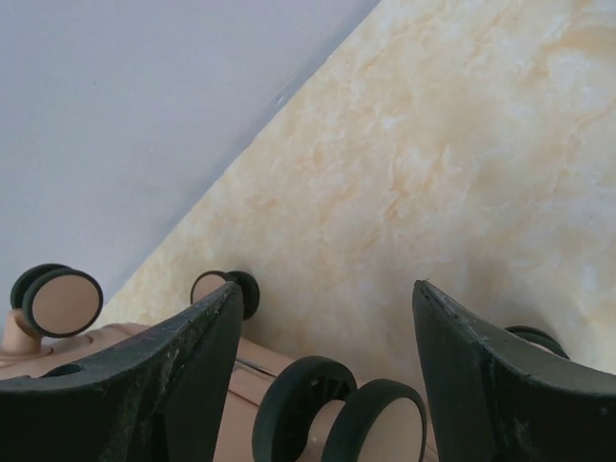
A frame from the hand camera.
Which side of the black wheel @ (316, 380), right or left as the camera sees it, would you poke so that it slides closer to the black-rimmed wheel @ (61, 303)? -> right
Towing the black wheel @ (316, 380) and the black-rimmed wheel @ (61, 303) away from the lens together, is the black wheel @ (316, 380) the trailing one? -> yes
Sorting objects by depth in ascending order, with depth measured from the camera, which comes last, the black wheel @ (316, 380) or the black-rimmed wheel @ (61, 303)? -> the black-rimmed wheel
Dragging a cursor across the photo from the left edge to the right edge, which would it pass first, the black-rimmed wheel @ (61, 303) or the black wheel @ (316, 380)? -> the black-rimmed wheel
